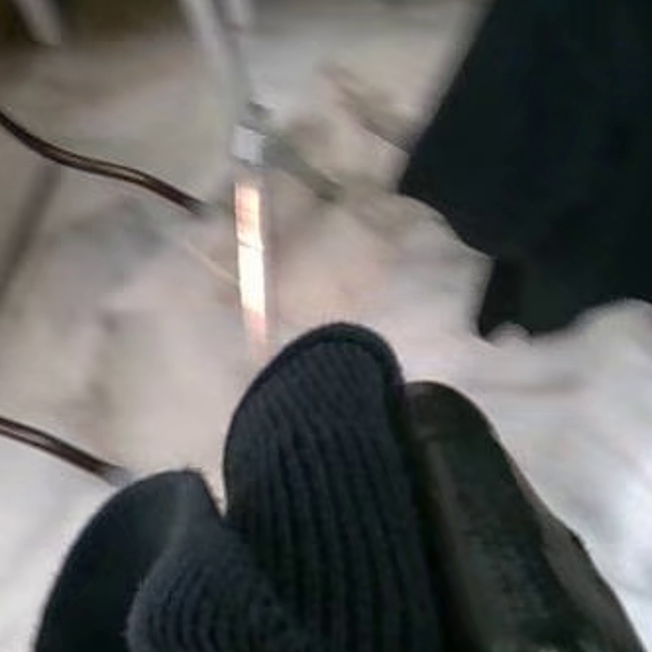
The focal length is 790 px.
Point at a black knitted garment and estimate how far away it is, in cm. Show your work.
Location: (309, 588)
Edges: (135, 606), (426, 562)
Apparent span = sqrt((426 - 135)**2 + (606 - 562)**2) = 294 px
Actual span ~ 2.4 cm
Depth = focal length * actual span / apparent span = 790 * 2.4 / 294 = 6.4 cm
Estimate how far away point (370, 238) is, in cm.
104.4
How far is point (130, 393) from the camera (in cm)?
98.5
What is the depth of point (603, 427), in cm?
85.9
